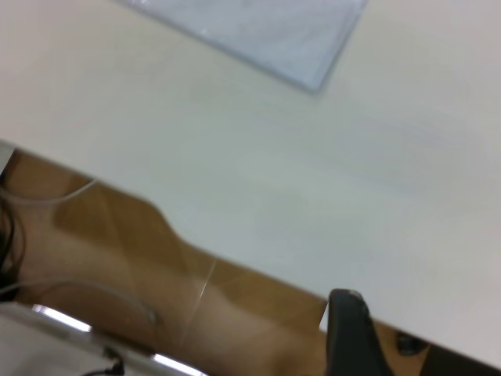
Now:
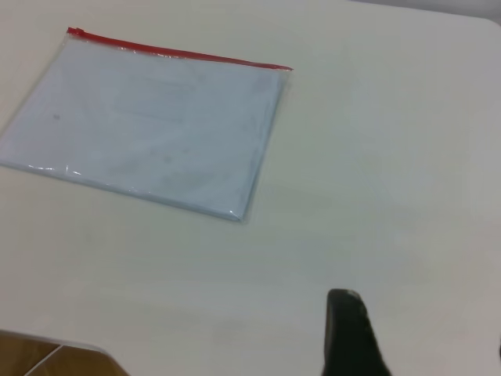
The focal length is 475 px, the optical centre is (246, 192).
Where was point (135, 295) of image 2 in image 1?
[191, 151]
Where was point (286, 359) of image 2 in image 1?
[333, 246]
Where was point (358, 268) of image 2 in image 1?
[433, 169]
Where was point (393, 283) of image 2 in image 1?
[467, 194]
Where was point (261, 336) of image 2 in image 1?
[312, 219]
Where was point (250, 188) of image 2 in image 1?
[334, 55]
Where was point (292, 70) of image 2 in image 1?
out of view
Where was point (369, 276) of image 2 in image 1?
[443, 181]
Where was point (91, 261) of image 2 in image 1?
[151, 106]
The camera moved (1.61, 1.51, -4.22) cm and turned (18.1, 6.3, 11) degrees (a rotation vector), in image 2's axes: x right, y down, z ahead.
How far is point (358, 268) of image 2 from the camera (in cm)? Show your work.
Same point in image 1: (433, 169)
Lens distortion: small
With the camera's turn undone = (433, 169) rotated by (-18.1, -6.3, -11) degrees = (385, 289)
Parallax in x = 385 − 358 = 27 px
Pixels from centre = 385 − 246 = 139 px
Depth = (focal length × move right − pixels from centre × move ahead) ÷ parallax = (475 × 1.61 − 139 × (-4.22)) ÷ 27 = (764.75 − (-586.58)) ÷ 27 = 1351.33 ÷ 27 = 50.0 cm
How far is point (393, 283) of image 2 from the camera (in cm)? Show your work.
Same point in image 1: (467, 194)
Lens distortion: small
With the camera's turn undone = (467, 194) rotated by (-18.1, -6.3, -11) degrees = (424, 307)
Parallax in x = 424 − 393 = 31 px
Pixels from centre = 424 − 246 = 178 px
Depth = (focal length × move right − pixels from centre × move ahead) ÷ parallax = (475 × 1.61 − 178 × (-4.22)) ÷ 31 = (764.75 − (-751.16)) ÷ 31 = 1515.91 ÷ 31 = 48.9 cm
